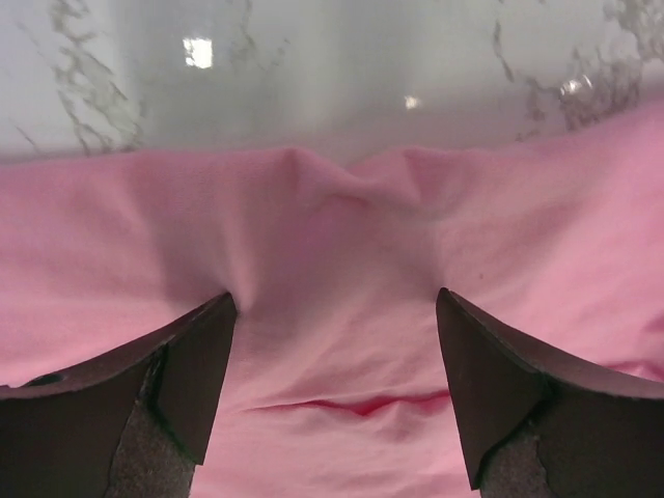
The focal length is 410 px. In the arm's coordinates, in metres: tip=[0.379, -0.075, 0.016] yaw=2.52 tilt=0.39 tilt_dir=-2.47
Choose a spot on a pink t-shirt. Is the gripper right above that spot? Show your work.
Pink t-shirt: pixel (332, 208)
Spot straight below the gripper: (333, 301)
Gap right in the picture ≈ 0.000 m
Gap up in the picture ≈ 0.037 m
Picture right, in the arm's axes = (cos(yaw), sin(yaw)) = (cos(2.52), sin(2.52)) = (-0.813, 0.582)
Picture up, in the arm's axes = (-sin(yaw), cos(yaw)) = (-0.582, -0.813)
Move = gap right × picture right + gap up × picture up = 0.000 × (-0.813, 0.582) + 0.037 × (-0.582, -0.813) = (-0.022, -0.030) m
Target = tip + move = (0.379, -0.075) + (-0.022, -0.030) = (0.357, -0.105) m
Distance to move = √((-0.022)² + (-0.030)²) = 0.037 m
Lined up (within 0.02 m)? 0.037 ≥ 0.02, so no
